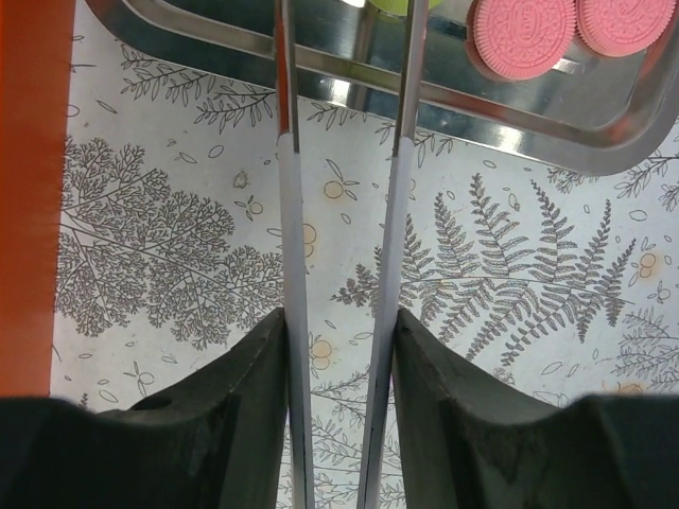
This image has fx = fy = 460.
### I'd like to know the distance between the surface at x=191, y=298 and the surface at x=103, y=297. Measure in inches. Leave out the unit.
1.5

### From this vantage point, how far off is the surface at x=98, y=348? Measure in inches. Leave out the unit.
8.5

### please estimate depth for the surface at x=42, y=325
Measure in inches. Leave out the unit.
7.7

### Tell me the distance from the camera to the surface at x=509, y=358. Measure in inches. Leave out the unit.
9.7

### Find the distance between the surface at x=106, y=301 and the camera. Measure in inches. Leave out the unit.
8.3

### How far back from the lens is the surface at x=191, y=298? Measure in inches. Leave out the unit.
8.4

